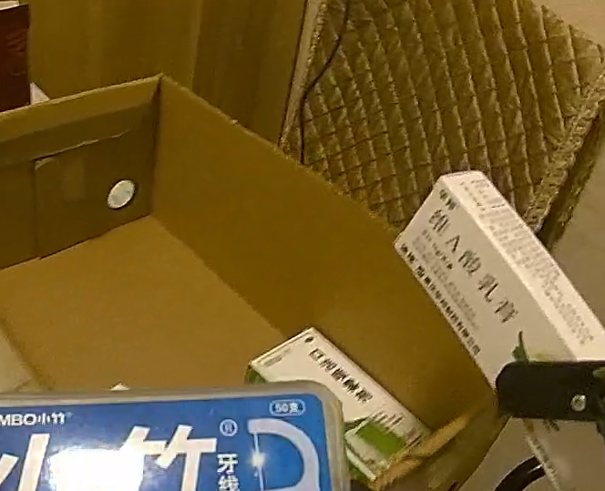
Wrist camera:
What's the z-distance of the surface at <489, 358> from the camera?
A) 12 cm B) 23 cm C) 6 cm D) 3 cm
B

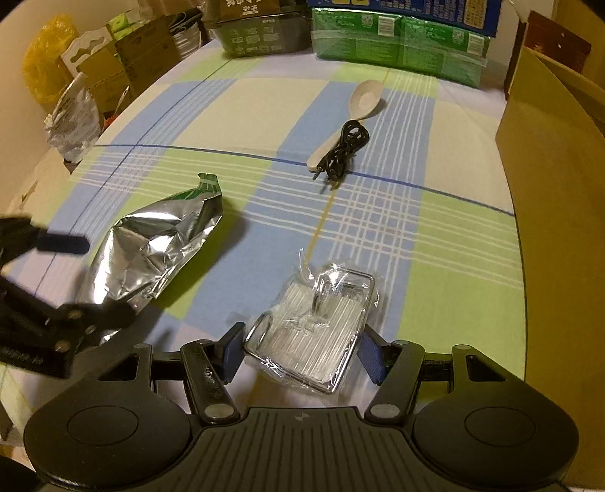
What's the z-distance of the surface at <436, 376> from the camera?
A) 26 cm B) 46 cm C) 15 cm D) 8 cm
D

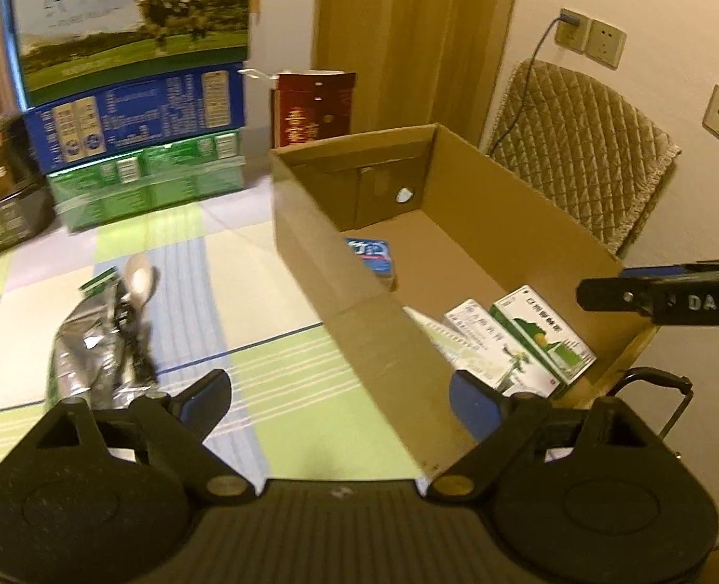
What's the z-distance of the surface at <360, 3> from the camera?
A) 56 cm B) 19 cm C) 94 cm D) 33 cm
A

